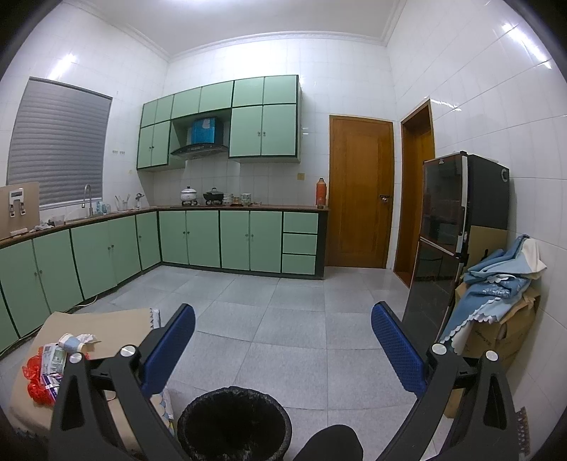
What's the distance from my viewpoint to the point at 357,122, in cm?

250.8 cm.

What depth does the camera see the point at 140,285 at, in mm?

1996 mm.

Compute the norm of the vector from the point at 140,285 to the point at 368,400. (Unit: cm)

234.7 cm.

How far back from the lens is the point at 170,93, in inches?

106.9 in.

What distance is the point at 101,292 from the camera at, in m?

1.578 m.

